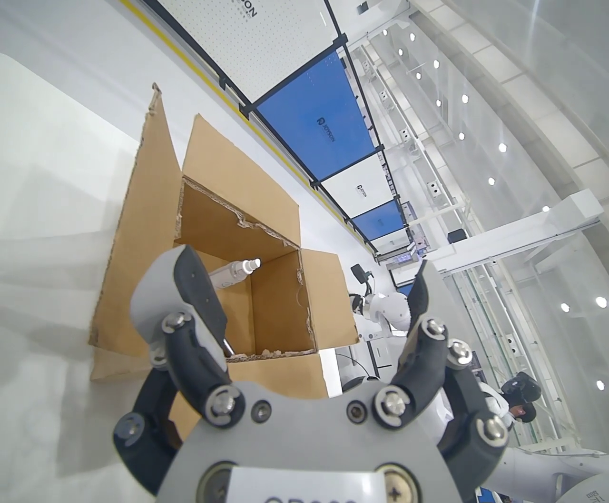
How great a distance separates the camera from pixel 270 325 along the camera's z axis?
1.663ft

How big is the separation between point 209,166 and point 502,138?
6.74 m

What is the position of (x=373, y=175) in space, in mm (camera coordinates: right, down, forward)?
(1011, -1206, 3550)

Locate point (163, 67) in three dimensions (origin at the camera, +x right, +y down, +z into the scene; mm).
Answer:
(-1050, -1327, 1538)

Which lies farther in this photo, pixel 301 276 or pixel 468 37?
pixel 468 37

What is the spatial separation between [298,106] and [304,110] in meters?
0.08

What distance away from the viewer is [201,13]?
1.60m

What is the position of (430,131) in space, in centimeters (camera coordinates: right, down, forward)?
(352.5, -351.1, 645.2)

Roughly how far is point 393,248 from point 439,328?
242.64 inches

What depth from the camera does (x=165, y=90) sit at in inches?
58.42

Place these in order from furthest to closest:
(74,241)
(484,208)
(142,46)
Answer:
(484,208) > (142,46) > (74,241)

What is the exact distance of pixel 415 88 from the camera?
6.33m

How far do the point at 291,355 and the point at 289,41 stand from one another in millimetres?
2479

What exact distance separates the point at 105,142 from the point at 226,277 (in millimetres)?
322

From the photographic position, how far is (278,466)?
0.05 m

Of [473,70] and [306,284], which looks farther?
[473,70]

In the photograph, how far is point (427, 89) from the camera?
6186 millimetres

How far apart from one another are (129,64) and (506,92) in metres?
6.08

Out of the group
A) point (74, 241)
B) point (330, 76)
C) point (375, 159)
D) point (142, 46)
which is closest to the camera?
point (74, 241)

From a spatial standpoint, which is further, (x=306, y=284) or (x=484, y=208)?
(x=484, y=208)

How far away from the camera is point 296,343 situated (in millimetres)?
463

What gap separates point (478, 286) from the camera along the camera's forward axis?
6.41 metres

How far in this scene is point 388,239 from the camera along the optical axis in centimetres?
541.9
